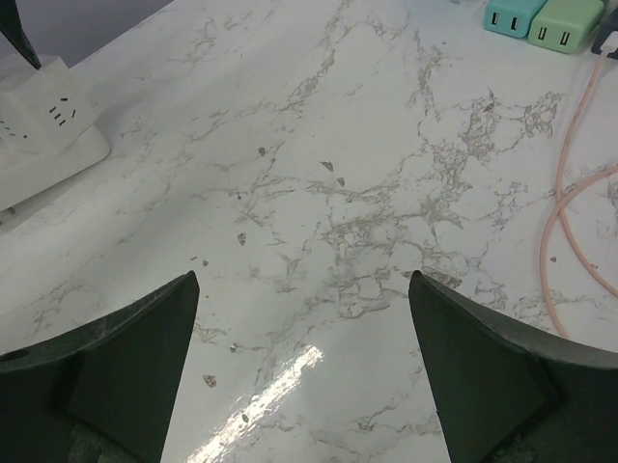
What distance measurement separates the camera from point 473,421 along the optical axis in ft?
0.310

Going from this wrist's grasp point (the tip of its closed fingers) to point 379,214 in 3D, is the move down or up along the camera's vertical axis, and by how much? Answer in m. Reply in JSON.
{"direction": "up", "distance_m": 0.034}

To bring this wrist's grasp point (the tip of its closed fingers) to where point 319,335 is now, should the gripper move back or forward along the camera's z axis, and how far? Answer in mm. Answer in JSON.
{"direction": "forward", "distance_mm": 100}

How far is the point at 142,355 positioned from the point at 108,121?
366mm

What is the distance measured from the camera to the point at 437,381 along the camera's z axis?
0.119 metres

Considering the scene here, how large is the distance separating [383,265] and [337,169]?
9.2 centimetres

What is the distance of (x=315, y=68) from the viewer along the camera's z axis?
14.52 inches

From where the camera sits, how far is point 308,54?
0.381 meters

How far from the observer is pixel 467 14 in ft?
1.193

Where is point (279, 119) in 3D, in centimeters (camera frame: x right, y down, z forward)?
(-2.5, -10.4, 34.7)

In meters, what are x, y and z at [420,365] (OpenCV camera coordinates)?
(0.069, 0.081, 0.229)

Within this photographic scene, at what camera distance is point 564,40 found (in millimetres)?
309

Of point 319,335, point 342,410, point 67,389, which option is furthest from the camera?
point 319,335

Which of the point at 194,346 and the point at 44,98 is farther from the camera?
the point at 44,98

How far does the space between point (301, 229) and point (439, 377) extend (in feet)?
0.600

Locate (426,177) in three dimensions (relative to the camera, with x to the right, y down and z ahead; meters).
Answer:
(0.091, -0.042, 0.288)

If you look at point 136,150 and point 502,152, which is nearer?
point 502,152

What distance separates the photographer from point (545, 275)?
238 millimetres

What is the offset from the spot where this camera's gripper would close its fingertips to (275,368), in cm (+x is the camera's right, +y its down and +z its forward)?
(-1.9, 6.8, 9.5)

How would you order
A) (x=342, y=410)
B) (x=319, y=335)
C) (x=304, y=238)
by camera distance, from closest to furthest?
1. (x=342, y=410)
2. (x=319, y=335)
3. (x=304, y=238)

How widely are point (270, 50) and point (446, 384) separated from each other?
378mm

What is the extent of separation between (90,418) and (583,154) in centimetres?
32.8

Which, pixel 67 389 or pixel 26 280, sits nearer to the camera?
pixel 67 389

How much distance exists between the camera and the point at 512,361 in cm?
7.6

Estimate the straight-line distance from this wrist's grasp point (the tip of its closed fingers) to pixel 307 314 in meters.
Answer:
0.114

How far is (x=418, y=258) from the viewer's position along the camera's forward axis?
26.0 cm

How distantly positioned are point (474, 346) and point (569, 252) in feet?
0.650
